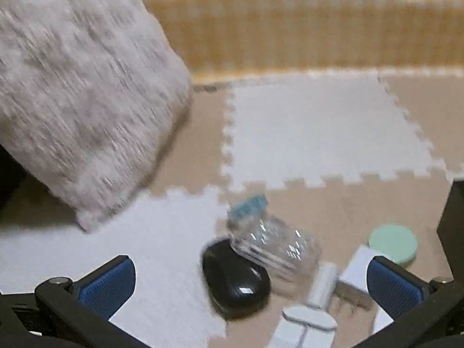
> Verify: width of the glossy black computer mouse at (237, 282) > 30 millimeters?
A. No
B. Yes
B. Yes
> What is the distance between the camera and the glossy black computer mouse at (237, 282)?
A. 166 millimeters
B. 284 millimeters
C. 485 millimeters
B. 284 millimeters
